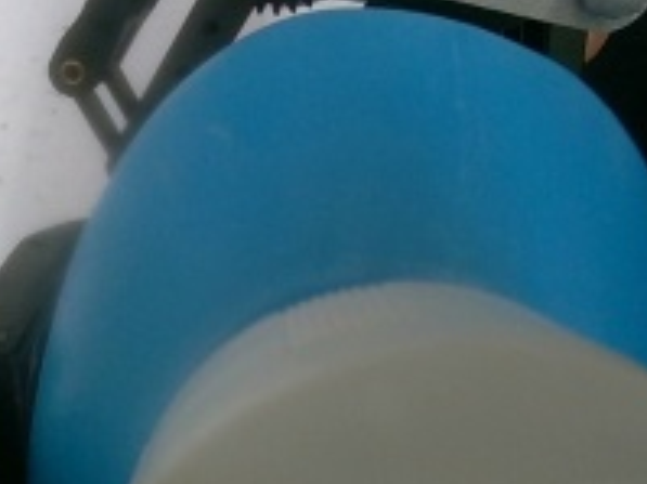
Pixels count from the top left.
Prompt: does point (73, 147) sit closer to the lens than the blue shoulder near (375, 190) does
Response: No

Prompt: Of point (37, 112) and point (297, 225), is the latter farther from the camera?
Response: No

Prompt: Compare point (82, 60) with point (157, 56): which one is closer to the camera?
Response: Point (82, 60)

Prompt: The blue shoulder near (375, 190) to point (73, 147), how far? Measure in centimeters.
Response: 29.9 centimetres

